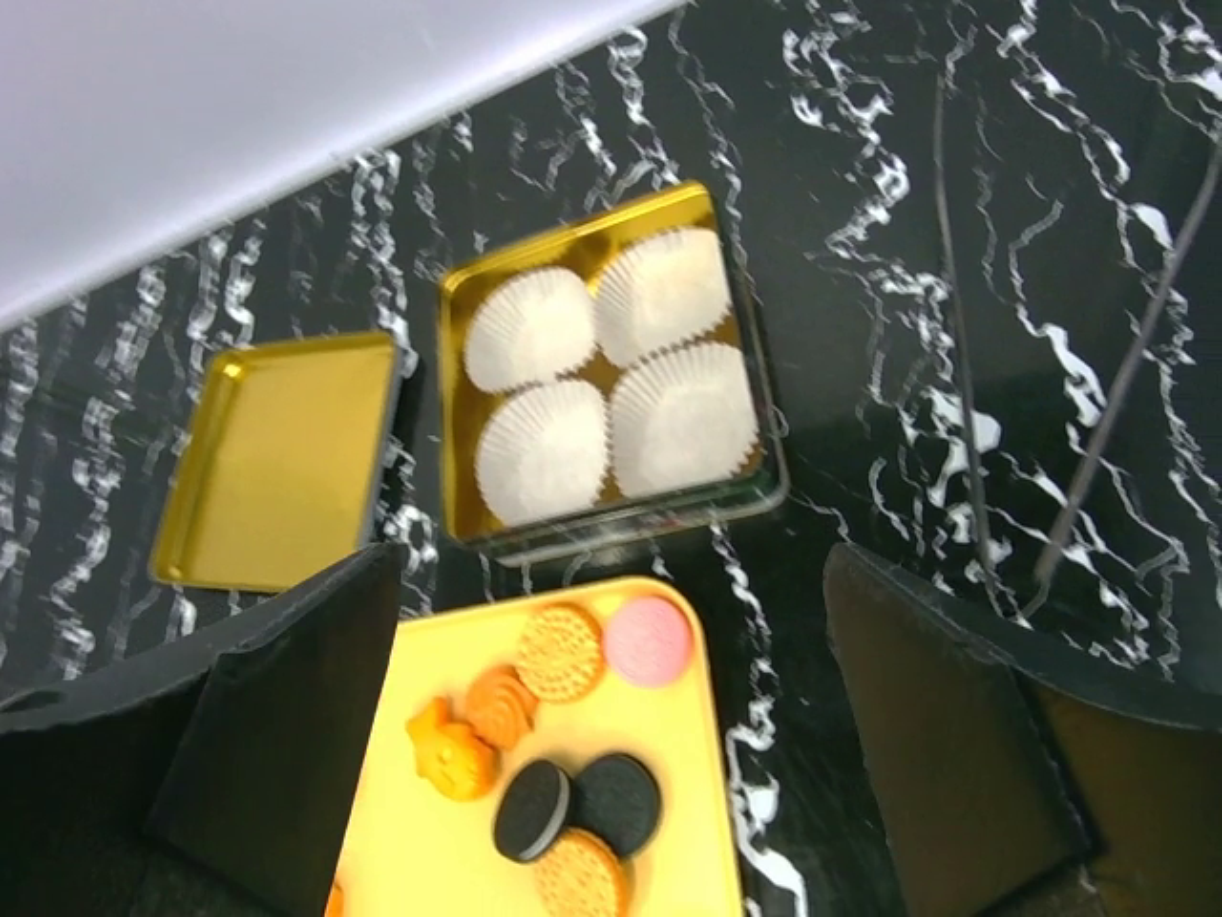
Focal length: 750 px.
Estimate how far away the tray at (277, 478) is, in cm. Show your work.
Actual size ≈ 17.9 cm
Opposite edges: (252, 590), (300, 340)
Size in the image = √((300 - 252)² + (590 - 340)²) = 255 px
Depth = focal length × actual size / size in the image = 750 × 17.9 / 255 = 52.6 cm
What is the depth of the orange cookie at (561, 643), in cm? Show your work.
Actual size ≈ 4.7 cm
Opposite edges: (561, 606), (561, 702)
Size in the image = 702 - 606 = 96 px
Depth = focal length × actual size / size in the image = 750 × 4.7 / 96 = 36.7 cm
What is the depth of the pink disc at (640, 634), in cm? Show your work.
Actual size ≈ 4.3 cm
Opposite edges: (618, 612), (680, 674)
Size in the image = √((680 - 618)² + (674 - 612)²) = 88 px
Depth = focal length × actual size / size in the image = 750 × 4.3 / 88 = 36.6 cm
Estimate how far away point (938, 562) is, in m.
0.339
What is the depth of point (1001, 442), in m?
0.345
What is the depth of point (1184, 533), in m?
0.307
